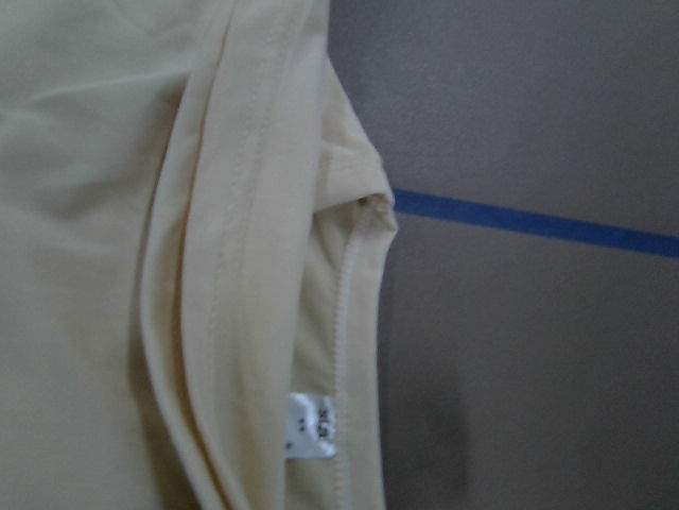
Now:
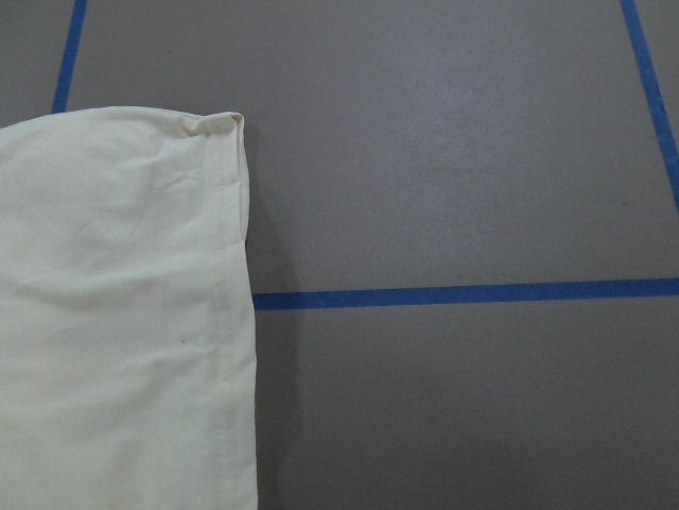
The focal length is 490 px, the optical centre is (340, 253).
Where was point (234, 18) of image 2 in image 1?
out of view
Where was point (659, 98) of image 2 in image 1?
out of view
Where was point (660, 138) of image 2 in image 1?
out of view
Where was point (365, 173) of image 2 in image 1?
[541, 69]
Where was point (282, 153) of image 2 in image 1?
[439, 15]
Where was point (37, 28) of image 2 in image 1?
out of view
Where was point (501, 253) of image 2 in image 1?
out of view
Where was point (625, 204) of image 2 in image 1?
out of view
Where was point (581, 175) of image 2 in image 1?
out of view
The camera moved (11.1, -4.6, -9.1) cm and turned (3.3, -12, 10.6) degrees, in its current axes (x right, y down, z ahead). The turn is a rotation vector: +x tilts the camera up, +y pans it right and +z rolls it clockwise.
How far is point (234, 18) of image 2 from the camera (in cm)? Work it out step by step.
Same point in image 1: out of view, so can't triangulate
Depth by eye: about 35.8 cm
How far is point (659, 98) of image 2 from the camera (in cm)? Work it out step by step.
Same point in image 1: out of view, so can't triangulate
Depth by eye: about 31.4 cm
